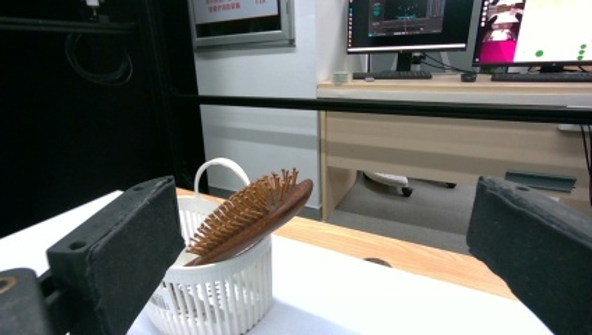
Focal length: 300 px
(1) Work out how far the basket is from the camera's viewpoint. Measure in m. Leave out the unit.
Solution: 0.277
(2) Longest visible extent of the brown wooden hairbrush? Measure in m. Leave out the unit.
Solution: 0.112
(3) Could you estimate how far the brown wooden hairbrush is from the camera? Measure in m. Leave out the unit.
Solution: 0.239
